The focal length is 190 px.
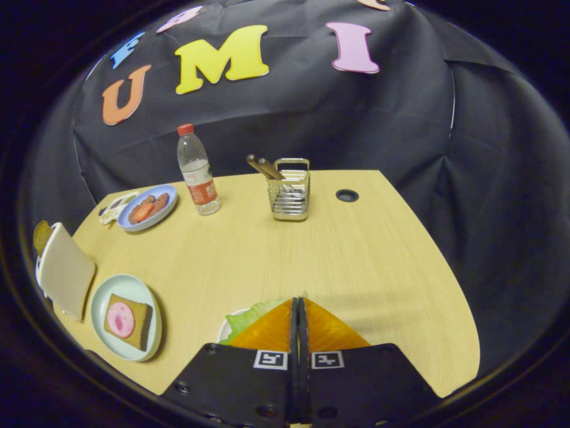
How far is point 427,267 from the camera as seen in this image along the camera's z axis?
0.847 feet

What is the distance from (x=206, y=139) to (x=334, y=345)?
749 millimetres

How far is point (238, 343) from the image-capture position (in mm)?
78

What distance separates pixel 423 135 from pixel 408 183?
0.250 m

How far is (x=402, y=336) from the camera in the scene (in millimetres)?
164

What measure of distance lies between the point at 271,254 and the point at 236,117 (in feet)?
1.811

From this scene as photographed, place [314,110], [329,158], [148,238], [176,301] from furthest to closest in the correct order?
[329,158]
[314,110]
[148,238]
[176,301]

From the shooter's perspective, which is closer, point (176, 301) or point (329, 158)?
point (176, 301)

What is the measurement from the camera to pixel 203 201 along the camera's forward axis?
0.408m

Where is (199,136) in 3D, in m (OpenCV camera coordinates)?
(-0.330, -0.333, 0.613)

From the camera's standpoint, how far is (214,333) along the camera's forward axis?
0.639 ft

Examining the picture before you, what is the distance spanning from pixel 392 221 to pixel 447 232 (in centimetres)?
45.4

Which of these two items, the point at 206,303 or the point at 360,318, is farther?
the point at 206,303

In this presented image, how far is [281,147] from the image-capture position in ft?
2.138

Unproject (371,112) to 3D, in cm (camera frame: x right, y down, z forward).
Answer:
(30.0, -42.4, 54.4)

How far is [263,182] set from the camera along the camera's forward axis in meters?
0.549

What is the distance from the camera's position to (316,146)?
648 millimetres
